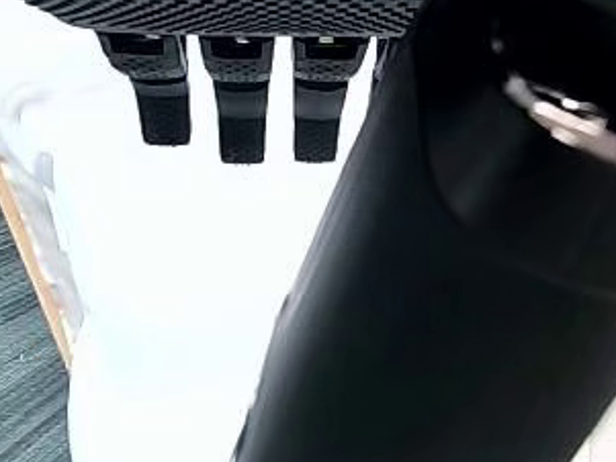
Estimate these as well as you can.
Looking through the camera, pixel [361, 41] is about 4.9 in away.
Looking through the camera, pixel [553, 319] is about 2.5 in away.
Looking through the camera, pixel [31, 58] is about 15.0 in away.
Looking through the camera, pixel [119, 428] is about 17.1 in away.
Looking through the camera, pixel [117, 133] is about 15.1 in away.
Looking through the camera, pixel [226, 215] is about 15.2 in away.
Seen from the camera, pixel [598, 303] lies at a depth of 2.5 in.
